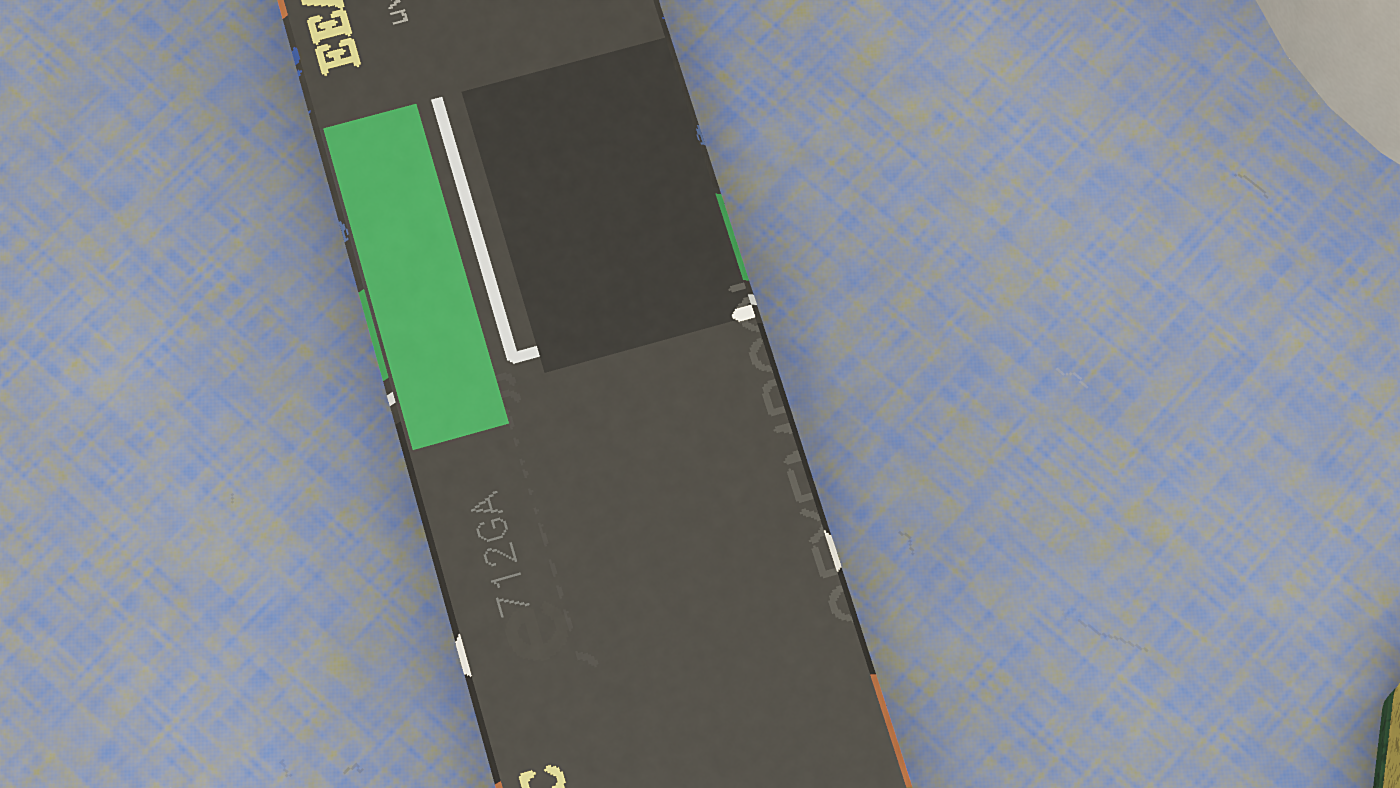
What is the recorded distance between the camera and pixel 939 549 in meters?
0.42

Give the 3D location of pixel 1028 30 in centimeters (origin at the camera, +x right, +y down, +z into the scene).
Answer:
(4.7, -5.2, 44.4)

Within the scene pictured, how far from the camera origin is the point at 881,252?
0.43 metres

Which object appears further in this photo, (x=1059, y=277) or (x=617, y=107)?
(x=1059, y=277)

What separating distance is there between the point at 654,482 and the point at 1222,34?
0.393 feet

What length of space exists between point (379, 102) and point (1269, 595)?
0.447ft

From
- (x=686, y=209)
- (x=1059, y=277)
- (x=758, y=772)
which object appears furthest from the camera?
(x=1059, y=277)

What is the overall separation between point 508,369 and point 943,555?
0.229 ft

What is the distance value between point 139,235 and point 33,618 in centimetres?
5.7

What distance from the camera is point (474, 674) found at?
374 millimetres

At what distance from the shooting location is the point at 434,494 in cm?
38.1

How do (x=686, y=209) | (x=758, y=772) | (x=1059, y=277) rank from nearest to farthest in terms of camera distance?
(x=758, y=772), (x=686, y=209), (x=1059, y=277)

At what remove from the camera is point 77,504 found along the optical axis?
42.0cm

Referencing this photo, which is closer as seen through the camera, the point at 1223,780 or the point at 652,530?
the point at 652,530

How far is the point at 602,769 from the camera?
1.213 feet

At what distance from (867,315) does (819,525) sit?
0.06 m

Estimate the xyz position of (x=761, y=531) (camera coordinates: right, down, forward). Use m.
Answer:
(0.008, 0.017, 0.380)

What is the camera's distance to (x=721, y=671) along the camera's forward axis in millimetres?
374

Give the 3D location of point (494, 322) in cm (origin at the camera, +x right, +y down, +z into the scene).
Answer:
(-2.6, -0.9, 38.9)

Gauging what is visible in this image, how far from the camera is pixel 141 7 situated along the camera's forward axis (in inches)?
17.52

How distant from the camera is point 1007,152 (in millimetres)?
438
